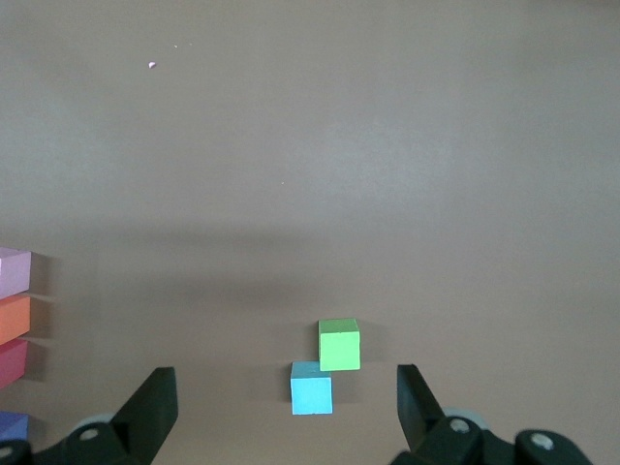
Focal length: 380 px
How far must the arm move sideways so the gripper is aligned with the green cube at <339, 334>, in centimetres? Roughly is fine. Right by 5 centimetres.
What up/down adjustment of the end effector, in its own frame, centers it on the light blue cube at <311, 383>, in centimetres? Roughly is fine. Down by 21 centimetres.
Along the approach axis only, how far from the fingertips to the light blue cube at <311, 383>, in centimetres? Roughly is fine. 38 centimetres.
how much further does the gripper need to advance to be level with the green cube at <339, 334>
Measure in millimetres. 379 millimetres.
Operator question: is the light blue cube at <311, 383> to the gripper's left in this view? No.
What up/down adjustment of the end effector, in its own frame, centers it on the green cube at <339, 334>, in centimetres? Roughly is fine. Down by 13 centimetres.
